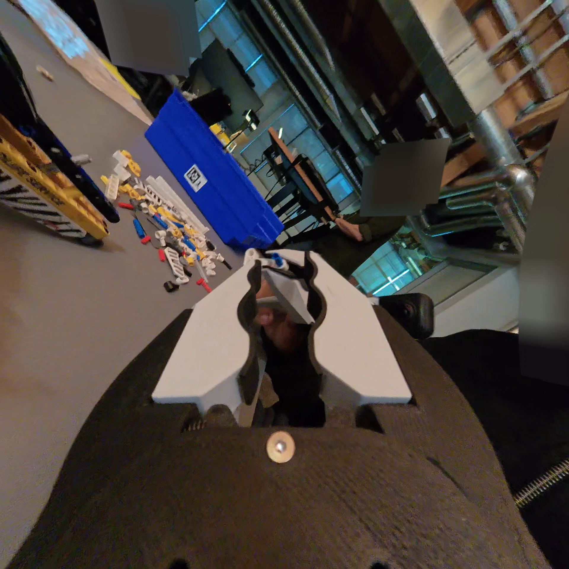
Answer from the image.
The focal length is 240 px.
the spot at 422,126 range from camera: 3487 millimeters.
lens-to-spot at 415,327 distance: 226 millimeters.
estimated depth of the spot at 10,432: 88 millimeters.
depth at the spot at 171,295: 219 millimeters.
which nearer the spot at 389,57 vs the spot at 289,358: The spot at 289,358.
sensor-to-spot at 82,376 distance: 119 millimeters.
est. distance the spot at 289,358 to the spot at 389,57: 4532 millimeters.
